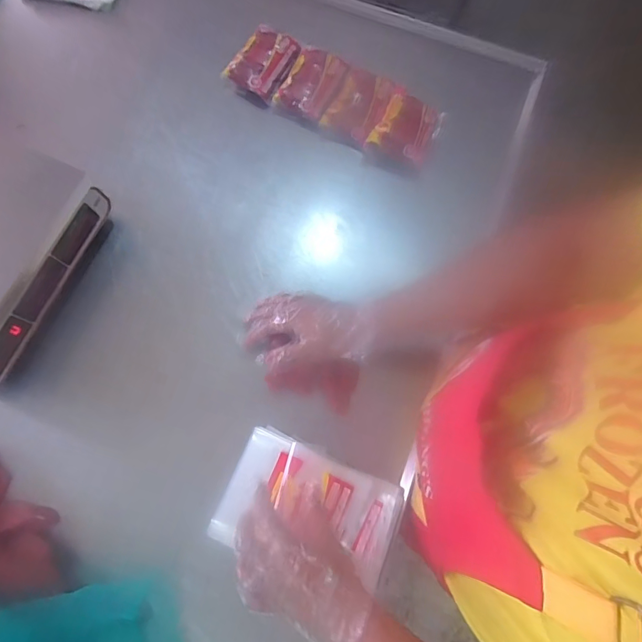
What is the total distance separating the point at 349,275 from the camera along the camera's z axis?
68.5cm

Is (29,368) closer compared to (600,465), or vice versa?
(600,465)

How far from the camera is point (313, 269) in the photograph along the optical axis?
68.6cm

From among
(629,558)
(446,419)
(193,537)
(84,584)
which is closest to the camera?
(629,558)

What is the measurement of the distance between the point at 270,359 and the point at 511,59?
2.418ft

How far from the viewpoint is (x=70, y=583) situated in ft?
1.69

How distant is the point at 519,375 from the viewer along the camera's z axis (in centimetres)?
32.9

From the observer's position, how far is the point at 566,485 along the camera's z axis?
0.886ft

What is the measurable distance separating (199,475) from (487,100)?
91.6 centimetres

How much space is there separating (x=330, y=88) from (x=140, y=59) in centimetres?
40.0

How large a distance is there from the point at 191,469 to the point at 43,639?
24.5 centimetres

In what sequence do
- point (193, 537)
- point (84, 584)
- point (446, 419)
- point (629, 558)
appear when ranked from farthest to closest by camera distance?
point (193, 537) > point (84, 584) > point (446, 419) > point (629, 558)

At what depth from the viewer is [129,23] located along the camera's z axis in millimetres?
850

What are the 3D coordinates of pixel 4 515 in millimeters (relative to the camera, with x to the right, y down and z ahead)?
(-416, 255, 538)

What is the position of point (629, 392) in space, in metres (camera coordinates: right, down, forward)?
(0.180, 0.041, 0.254)

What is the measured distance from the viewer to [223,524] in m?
0.55

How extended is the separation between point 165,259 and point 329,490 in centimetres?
44.3

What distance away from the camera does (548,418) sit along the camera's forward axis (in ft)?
0.97

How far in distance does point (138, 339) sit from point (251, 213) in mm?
280

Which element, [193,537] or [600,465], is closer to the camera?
[600,465]

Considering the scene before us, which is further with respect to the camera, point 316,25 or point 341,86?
point 316,25

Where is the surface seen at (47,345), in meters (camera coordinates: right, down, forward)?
(-0.416, 0.037, 0.620)

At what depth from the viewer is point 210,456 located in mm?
646
